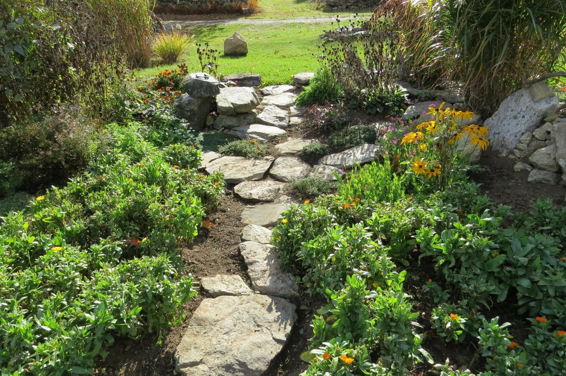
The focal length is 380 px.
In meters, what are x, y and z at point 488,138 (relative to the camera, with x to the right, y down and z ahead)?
(2.31, -0.55, 4.25)

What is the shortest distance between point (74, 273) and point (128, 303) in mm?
475

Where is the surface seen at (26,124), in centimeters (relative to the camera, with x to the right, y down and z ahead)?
(-299, -74, 440)

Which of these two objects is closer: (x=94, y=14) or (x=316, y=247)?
(x=316, y=247)

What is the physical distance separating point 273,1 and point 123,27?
16126mm

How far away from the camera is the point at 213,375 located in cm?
229

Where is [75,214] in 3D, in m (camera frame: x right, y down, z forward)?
(-1.82, 0.24, 3.32)

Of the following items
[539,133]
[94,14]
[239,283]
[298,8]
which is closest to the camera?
[239,283]

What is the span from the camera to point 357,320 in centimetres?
222

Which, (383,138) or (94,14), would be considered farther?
(94,14)

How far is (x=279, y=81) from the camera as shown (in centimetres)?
828

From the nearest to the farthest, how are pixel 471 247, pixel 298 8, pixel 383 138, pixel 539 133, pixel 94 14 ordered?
pixel 471 247
pixel 539 133
pixel 383 138
pixel 94 14
pixel 298 8

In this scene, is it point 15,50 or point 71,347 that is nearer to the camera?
point 71,347

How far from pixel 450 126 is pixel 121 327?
2.93 meters

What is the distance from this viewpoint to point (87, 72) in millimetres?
5369

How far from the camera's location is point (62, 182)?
14.2 feet

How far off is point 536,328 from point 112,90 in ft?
19.5

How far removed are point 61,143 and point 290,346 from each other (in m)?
3.37

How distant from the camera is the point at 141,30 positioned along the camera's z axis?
9.55 meters

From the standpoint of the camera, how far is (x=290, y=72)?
352 inches

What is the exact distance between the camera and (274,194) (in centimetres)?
439

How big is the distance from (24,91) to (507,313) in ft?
18.6

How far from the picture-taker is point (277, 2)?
22.6 m
